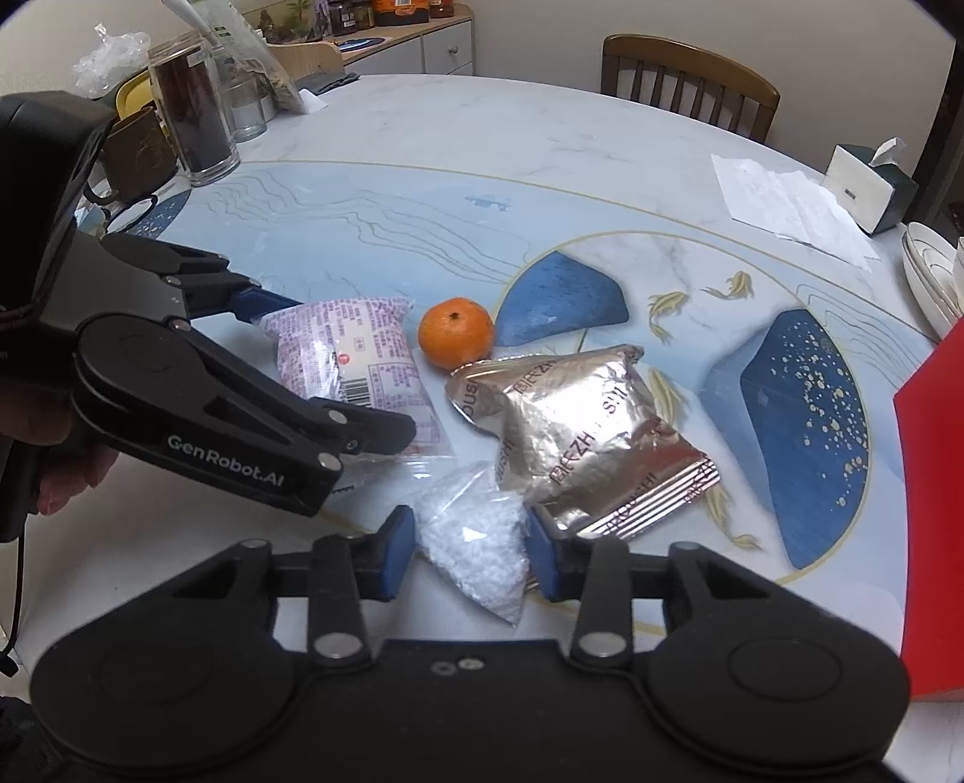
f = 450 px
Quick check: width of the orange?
37 millimeters

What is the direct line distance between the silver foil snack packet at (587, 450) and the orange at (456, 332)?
84 millimeters

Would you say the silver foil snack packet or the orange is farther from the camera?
the orange

